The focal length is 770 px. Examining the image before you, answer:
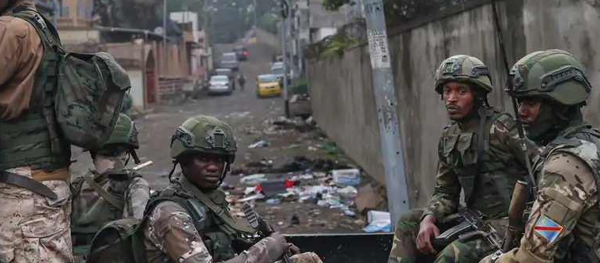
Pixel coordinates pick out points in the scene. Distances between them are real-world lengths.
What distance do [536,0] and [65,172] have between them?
3.44m

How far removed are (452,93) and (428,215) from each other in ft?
2.01

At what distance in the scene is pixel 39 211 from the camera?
9.20 feet

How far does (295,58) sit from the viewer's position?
4212cm

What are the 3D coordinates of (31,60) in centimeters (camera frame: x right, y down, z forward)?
(-99, -26, 282)

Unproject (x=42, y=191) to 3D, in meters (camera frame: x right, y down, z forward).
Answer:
(-0.94, 0.22, 2.81)

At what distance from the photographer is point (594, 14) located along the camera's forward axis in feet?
16.7

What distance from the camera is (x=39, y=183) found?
2798mm

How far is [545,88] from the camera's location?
2709mm

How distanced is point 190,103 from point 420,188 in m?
35.2

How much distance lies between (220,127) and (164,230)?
507 mm

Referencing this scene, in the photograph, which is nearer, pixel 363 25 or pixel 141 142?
pixel 363 25

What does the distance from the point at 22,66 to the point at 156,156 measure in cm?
1391

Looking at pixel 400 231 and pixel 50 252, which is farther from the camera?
pixel 400 231

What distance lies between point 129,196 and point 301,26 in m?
51.8

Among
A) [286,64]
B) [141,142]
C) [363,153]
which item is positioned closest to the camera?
[363,153]

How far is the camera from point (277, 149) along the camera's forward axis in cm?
1682

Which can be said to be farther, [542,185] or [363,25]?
[363,25]

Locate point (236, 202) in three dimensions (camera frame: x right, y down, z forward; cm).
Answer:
(-74, 83, 900)

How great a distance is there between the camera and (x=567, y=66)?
2751 millimetres

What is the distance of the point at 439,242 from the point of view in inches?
142

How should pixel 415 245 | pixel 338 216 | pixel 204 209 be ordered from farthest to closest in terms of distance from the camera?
1. pixel 338 216
2. pixel 415 245
3. pixel 204 209

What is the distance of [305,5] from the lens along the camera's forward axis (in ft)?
183
